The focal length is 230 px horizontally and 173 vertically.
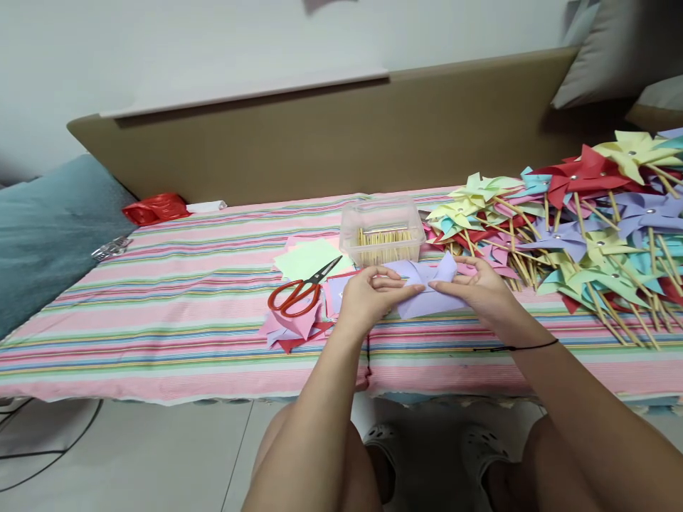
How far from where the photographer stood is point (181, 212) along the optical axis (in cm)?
87.5

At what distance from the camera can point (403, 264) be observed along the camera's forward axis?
12.27 inches

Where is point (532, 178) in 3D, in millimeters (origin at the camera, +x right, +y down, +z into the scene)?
(339, -182, 372)

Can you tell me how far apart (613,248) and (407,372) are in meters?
0.414

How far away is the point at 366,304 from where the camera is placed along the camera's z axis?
24.6 cm

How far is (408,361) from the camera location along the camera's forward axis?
0.344 m

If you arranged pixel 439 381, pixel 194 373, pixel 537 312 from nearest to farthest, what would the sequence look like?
pixel 439 381, pixel 537 312, pixel 194 373

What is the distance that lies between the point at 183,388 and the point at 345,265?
15.72 inches

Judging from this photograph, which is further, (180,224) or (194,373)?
(180,224)

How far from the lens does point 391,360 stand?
1.164 ft

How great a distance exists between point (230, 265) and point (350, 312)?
0.444 meters

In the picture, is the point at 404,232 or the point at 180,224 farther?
the point at 180,224

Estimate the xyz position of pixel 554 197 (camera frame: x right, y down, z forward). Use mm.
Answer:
(349, -128, 339)

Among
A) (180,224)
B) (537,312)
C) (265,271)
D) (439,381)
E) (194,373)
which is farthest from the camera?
(180,224)

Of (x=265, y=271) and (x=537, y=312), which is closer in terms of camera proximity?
(x=537, y=312)

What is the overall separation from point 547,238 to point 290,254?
1.729 feet

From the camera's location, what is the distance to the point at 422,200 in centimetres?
60.7

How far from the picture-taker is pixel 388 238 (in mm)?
554

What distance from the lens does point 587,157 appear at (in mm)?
311

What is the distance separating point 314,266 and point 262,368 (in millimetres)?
265

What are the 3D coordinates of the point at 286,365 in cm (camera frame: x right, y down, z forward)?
(-8.8, 23.8, 38.3)

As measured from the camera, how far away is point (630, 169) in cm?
28.5

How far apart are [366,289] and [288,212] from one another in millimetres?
577
